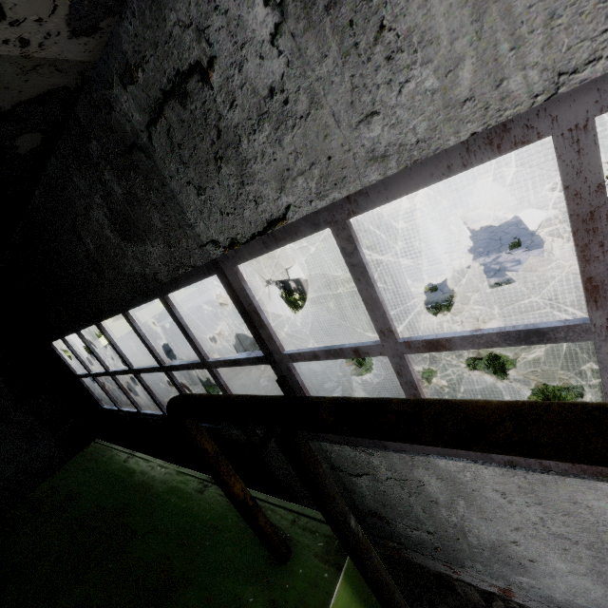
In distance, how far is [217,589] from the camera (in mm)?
2289

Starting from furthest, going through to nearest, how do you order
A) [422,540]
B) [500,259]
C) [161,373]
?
[161,373], [500,259], [422,540]

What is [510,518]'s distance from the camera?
9.04 ft

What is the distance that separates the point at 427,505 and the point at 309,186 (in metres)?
3.47

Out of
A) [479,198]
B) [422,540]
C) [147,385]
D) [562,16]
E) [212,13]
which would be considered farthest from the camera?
[479,198]

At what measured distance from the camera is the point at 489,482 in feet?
8.73

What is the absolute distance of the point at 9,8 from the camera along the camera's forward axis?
1770 millimetres

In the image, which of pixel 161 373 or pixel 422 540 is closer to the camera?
pixel 422 540

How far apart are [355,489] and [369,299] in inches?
111

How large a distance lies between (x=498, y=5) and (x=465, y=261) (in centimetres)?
1338

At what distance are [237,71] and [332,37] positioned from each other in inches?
26.3

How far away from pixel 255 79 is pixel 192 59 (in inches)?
20.7

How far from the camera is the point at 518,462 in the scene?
245 cm

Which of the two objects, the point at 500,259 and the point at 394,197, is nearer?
the point at 394,197

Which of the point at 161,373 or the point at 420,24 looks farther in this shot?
the point at 161,373

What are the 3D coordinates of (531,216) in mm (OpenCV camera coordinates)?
(10689, -4128, 14281)

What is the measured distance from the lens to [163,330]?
1324cm

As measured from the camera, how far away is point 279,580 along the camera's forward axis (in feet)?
7.02

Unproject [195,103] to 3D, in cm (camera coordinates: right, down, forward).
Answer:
(-79, -147, 222)

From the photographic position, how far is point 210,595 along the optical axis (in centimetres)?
227

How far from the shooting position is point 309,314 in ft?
51.3

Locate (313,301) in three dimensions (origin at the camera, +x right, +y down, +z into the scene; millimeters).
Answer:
(512, -135, 17250)

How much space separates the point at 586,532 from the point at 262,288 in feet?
46.9
